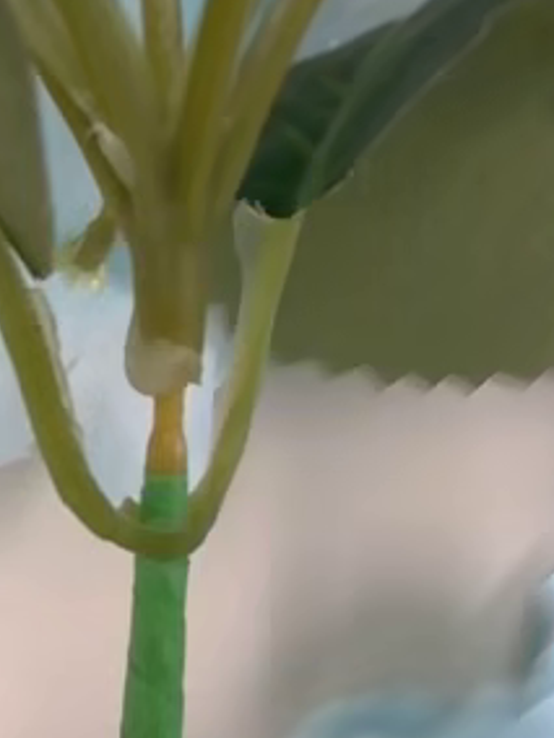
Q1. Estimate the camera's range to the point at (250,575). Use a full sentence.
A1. The distance between the lens and the point at (250,575) is 0.168 m.

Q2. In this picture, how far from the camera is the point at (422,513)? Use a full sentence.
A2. From the viewpoint of this photo, the point at (422,513) is 0.176 m away.

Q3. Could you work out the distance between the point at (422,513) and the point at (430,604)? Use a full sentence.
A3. The Euclidean distance from the point at (422,513) to the point at (430,604) measures 0.016 m.

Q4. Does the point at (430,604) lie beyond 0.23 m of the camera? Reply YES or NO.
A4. NO

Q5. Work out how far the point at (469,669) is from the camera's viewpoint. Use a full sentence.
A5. In this image, the depth of the point at (469,669) is roughly 0.177 m.

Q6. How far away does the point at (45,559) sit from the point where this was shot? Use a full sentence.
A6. The point at (45,559) appears at a camera distance of 0.159 m.

